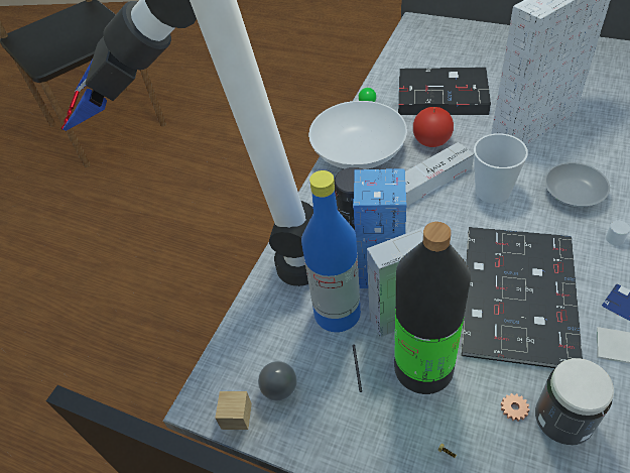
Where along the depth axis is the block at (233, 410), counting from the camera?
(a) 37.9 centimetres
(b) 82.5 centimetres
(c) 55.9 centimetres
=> (b) 82.5 centimetres
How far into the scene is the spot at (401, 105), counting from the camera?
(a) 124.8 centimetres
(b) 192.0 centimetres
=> (a) 124.8 centimetres
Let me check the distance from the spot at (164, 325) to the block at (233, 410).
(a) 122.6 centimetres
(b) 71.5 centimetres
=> (a) 122.6 centimetres
